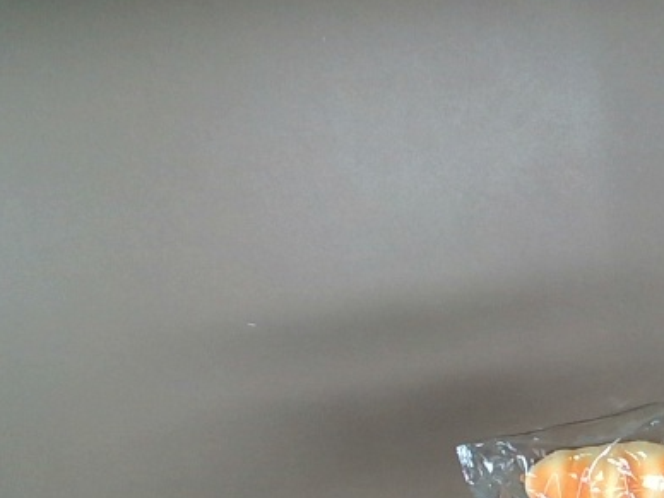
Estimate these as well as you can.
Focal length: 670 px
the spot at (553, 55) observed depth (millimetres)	468
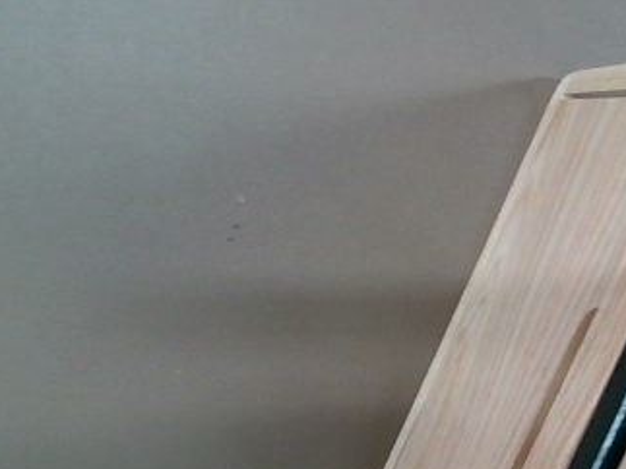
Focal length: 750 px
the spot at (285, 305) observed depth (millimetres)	428
